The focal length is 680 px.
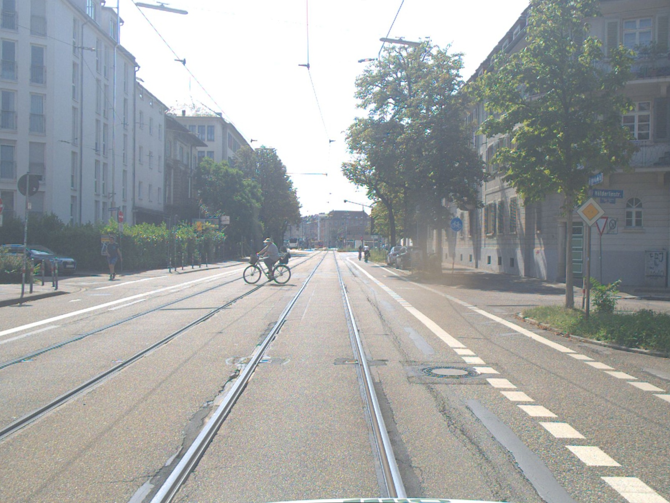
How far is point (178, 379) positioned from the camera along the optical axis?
7701mm

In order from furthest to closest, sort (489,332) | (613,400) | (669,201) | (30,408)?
(669,201) > (489,332) > (613,400) > (30,408)

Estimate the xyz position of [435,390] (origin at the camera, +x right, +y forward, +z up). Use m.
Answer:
(1.10, 7.35, -1.44)

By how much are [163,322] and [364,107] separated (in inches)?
1138

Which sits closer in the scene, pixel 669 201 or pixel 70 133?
pixel 669 201

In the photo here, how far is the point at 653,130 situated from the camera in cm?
2665

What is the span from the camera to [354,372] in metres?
8.31

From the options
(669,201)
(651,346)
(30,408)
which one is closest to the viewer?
(30,408)

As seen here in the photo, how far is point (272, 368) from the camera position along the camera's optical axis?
27.8ft

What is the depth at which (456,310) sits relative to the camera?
16493 millimetres

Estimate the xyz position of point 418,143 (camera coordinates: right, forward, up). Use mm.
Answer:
(4185, 33731, 5123)

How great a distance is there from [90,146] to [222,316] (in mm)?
35956

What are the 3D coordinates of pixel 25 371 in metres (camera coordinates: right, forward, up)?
(-3.64, 8.12, -1.34)

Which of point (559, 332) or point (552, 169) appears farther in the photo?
point (552, 169)

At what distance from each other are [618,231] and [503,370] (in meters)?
21.1

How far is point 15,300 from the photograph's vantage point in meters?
17.4

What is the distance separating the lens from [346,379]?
25.7ft

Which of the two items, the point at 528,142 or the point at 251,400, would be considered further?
the point at 528,142

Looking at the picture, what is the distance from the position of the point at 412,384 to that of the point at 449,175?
1024 inches

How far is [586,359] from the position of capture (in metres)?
9.67

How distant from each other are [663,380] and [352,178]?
49.1m

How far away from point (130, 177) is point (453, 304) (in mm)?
42907

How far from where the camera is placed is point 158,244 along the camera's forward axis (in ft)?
134
